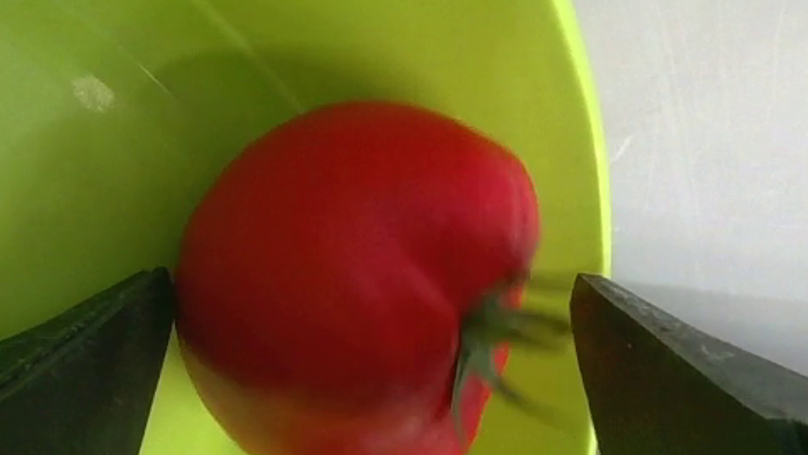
How far away does the red toy tomato sit from the point where this was shot?
A) 7 cm
B) 4 cm
C) 23 cm
D) 13 cm
Answer:
D
Hey, how wide's the red toy tomato?
A) 8 cm
B) 21 cm
C) 13 cm
Answer:
A
